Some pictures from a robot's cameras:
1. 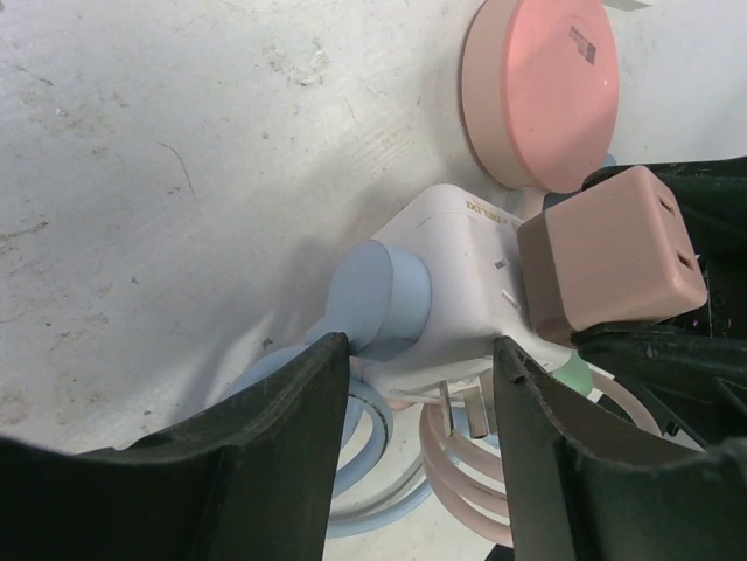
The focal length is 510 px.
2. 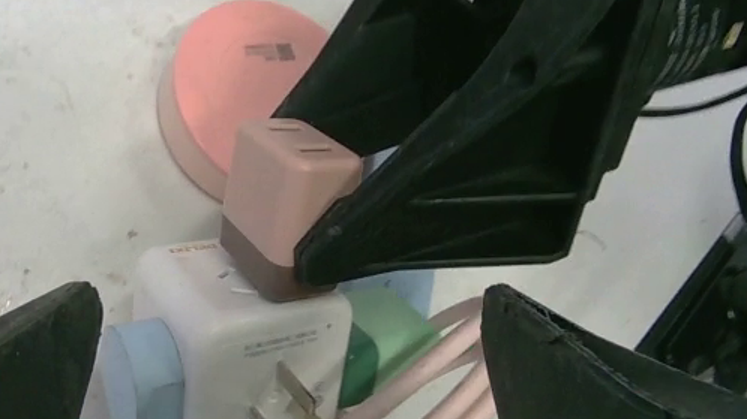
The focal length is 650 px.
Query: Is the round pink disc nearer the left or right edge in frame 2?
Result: left
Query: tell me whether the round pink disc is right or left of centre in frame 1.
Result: right
